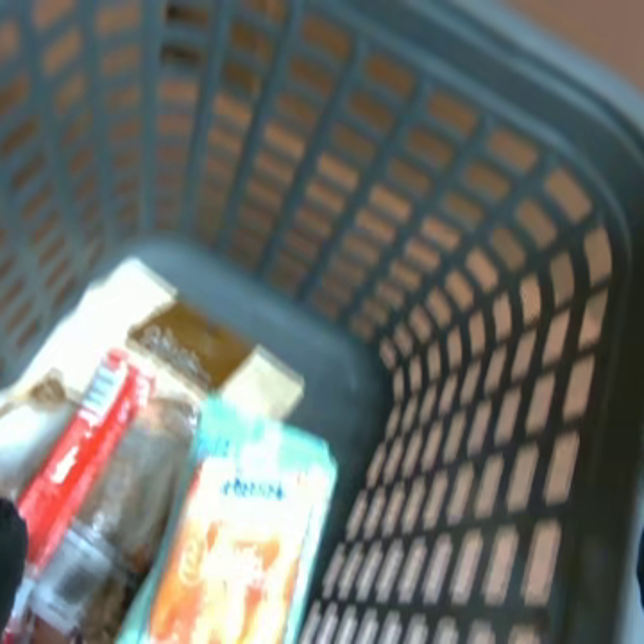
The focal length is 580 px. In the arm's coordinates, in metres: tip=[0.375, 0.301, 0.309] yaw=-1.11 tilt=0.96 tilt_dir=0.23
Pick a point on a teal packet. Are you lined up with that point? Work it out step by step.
Teal packet: at (220, 596)
Spot straight below the gripper: (198, 578)
Error right in the image: about 0.009 m
Error up in the image: about -0.006 m
Image right, in the arm's axes = (cos(yaw), sin(yaw)) = (cos(-1.11), sin(-1.11)) = (0.445, -0.896)
Image up, in the arm's axes = (-sin(yaw), cos(yaw)) = (0.896, 0.445)
Move = error right * image right + error up * image up = 0.009 * (0.445, -0.896) + (-0.006) * (0.896, 0.445) = (-0.001, -0.011) m
Target = tip + move = (0.375, 0.301) + (-0.001, -0.011) = (0.374, 0.290) m
Distance to move = sqrt((-0.001)^2 + (-0.011)^2) = 0.011 m
Lined up (within 0.02 m)? 0.011 < 0.02, so yes
